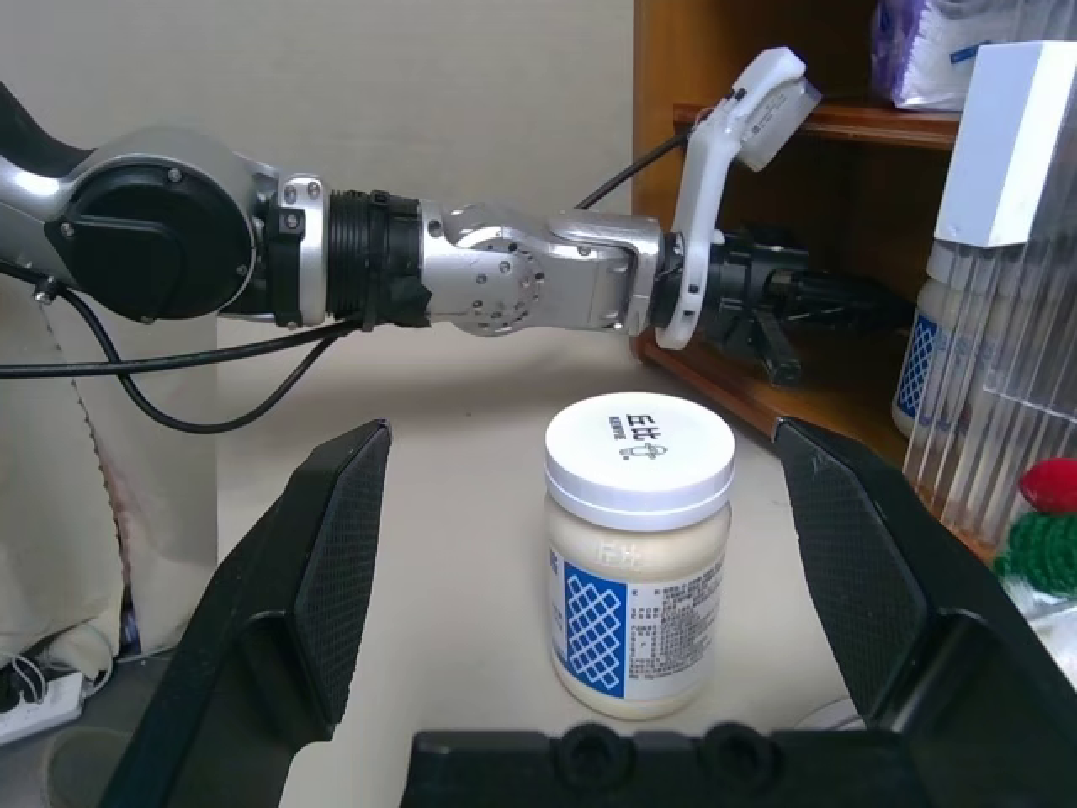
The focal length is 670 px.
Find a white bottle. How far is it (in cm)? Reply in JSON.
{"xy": [636, 462], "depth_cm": 18.8}
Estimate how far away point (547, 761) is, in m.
0.061
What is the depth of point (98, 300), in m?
0.254
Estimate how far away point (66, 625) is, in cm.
112.4
